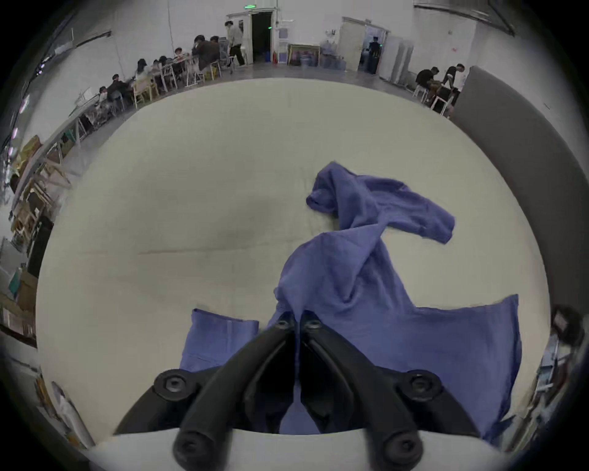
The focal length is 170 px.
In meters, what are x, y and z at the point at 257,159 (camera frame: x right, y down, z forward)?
(-0.068, -0.141, 0.296)

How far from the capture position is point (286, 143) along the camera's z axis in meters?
0.325

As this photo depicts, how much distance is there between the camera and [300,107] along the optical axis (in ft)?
1.427

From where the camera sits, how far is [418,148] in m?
0.380

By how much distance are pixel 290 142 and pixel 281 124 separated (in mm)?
90

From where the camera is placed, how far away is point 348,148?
330mm

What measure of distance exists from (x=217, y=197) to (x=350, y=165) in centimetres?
24.6

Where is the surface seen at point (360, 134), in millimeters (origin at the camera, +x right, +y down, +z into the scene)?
(166, -257, 371)

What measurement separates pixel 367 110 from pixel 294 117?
0.968 feet

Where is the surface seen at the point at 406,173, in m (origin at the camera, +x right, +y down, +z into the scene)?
(0.241, -0.137, 0.313)

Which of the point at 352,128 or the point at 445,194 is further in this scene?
the point at 352,128

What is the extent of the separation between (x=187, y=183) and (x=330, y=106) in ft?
1.592

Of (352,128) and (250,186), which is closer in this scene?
(250,186)

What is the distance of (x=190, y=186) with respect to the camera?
0.870 feet

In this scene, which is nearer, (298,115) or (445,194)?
(445,194)

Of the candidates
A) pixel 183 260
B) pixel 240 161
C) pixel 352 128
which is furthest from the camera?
pixel 352 128

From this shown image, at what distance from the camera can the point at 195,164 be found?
0.948ft

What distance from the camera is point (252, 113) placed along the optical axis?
40.1 cm

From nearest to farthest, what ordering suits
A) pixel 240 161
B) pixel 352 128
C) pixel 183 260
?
pixel 183 260
pixel 240 161
pixel 352 128

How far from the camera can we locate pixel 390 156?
333 mm

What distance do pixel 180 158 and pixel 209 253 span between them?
9.44 inches

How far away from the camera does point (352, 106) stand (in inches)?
18.83
